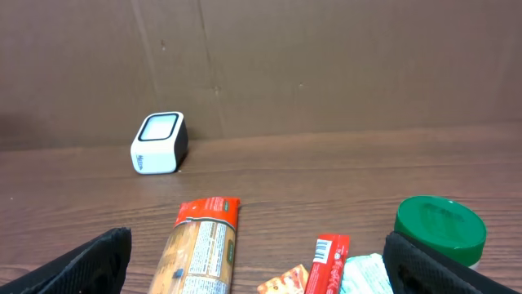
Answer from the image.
Prompt: How far forward is the green-lidded jar, measured from the fingertips along where the gripper points?
Response: ~11.1 centimeters.

Prompt: Quick sanity check: is the red stick packet at (332, 245) closer than 10 centimeters to the end effector tips? (Y/N)
Response: N.

Prompt: Relative to my fingertips, how far to the side is the green-lidded jar?
Response: Right: 15.3 centimeters.

Prompt: In the tool frame, what's the up-or-down component of the offset to the long orange-ended pasta packet at (196, 261) from the tool axis?
Response: Down: 15.3 centimeters.

